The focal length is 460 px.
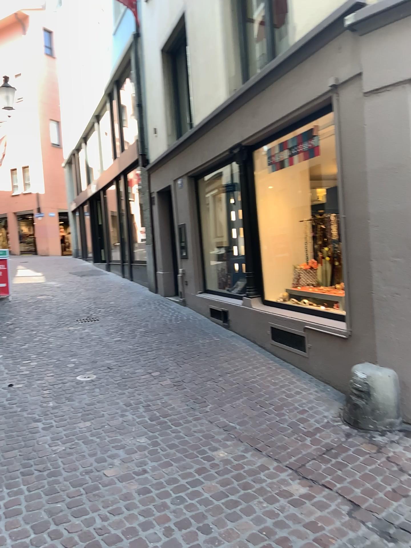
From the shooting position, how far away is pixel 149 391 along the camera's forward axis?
4527 millimetres

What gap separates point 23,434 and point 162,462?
1.22 m

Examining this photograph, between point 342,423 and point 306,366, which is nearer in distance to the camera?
point 342,423

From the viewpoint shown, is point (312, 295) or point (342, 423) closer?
point (342, 423)

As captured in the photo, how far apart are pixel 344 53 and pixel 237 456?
3.30 meters

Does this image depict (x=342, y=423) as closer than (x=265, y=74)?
Yes

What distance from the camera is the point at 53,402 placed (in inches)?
167

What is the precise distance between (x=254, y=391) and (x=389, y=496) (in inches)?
70.4

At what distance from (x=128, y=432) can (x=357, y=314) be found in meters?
2.17

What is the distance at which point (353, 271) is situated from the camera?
3.96 meters

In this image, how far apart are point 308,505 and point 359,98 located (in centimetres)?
298

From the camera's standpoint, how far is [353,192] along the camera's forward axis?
12.6 ft

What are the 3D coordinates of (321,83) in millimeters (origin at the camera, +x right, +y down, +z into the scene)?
(1031, -1698, 4098)

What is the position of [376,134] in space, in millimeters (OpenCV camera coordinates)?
(1332, -1075, 3564)

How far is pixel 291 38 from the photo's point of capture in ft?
14.8

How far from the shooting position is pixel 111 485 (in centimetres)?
290

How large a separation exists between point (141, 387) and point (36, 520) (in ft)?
6.91

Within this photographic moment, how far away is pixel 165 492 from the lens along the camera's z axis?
2.83 m

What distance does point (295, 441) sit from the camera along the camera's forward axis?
3453 mm

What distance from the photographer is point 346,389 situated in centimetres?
397

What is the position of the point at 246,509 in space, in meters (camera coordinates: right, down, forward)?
(0.23, 1.38, 2.65)
